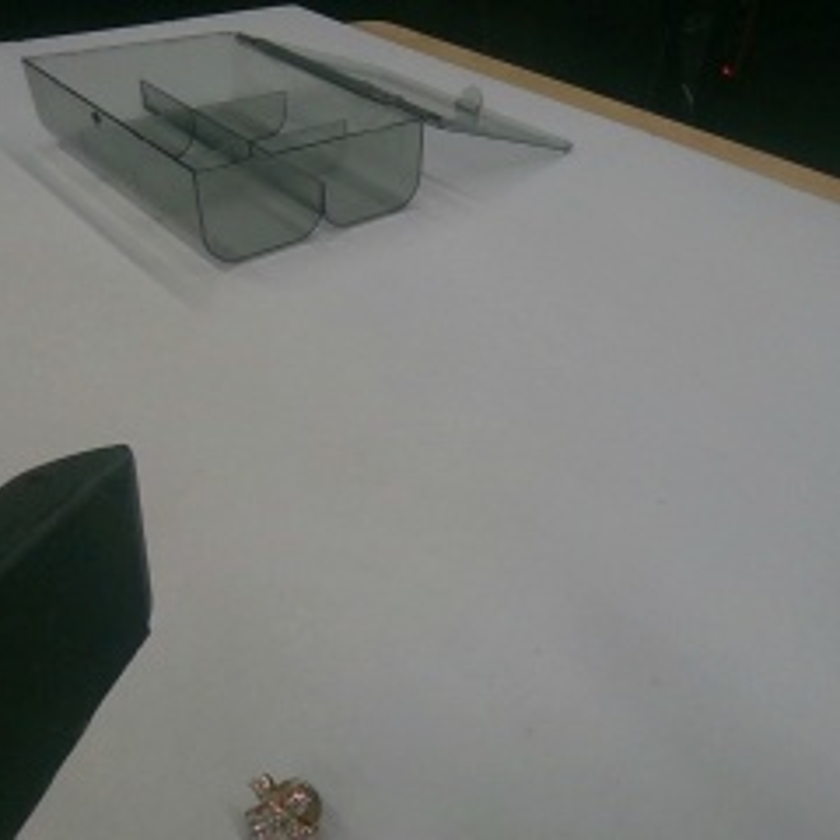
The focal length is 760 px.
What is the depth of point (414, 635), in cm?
19.6
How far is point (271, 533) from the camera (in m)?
0.220
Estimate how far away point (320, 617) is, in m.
0.199
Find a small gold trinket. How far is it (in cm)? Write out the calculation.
Location: (281, 806)
Opposite edges: (253, 806), (320, 806)
Apparent size = 320 - 253 = 67 px
Physical size ≈ 1.4 cm
Depth = focal length × physical size / apparent size = 760 × 1.4 / 67 = 15.9 cm
